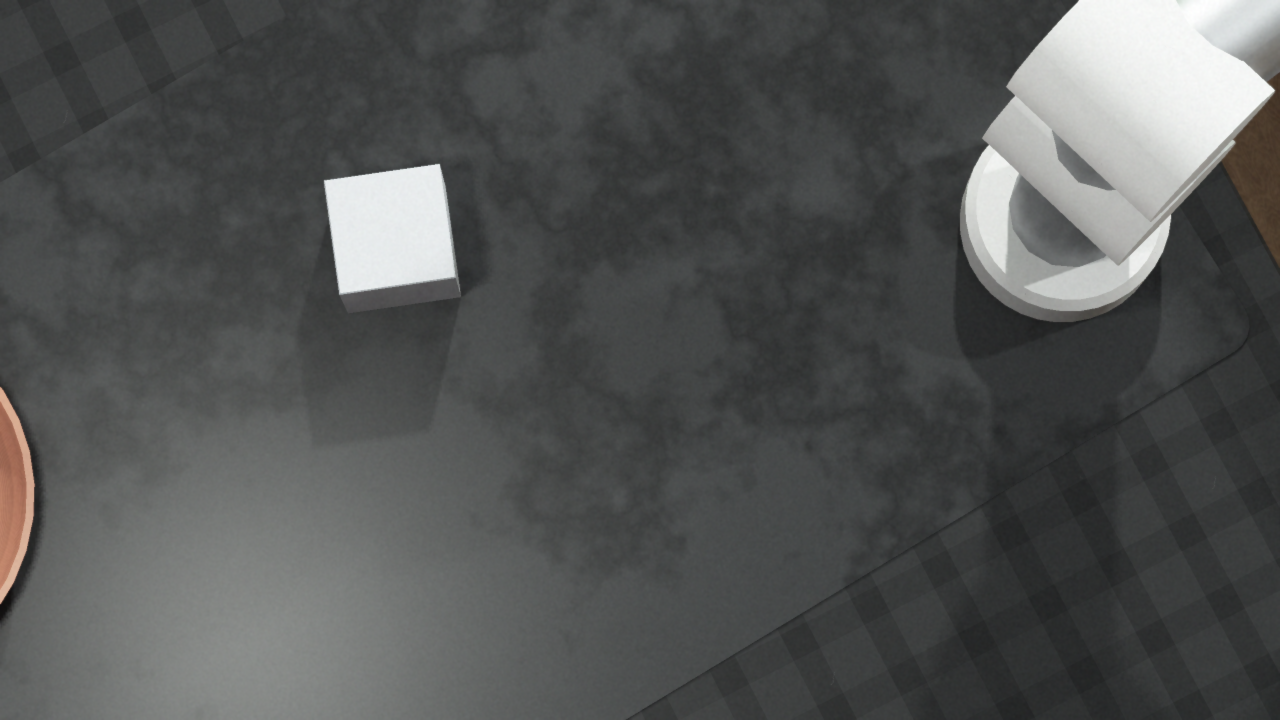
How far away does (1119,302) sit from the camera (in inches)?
60.17

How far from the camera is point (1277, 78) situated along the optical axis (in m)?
2.063

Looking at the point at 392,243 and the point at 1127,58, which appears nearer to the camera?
the point at 1127,58

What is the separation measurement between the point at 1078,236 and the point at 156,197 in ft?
1.239

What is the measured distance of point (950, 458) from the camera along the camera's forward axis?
5.028 feet

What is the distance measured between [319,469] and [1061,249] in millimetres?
310

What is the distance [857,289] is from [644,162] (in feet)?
0.331

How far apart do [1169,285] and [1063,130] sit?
258 mm

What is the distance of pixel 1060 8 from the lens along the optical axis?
156.2cm

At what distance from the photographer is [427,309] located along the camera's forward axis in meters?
1.542

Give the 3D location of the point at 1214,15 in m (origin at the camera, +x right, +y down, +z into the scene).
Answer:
(0.195, -0.117, 1.292)

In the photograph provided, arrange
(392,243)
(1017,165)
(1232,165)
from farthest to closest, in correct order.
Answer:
(1232,165)
(392,243)
(1017,165)

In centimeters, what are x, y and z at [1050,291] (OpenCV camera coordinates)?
(16.2, -2.7, 150.7)

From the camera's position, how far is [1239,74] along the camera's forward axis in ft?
4.219

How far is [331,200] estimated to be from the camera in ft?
4.926

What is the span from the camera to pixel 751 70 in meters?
1.557
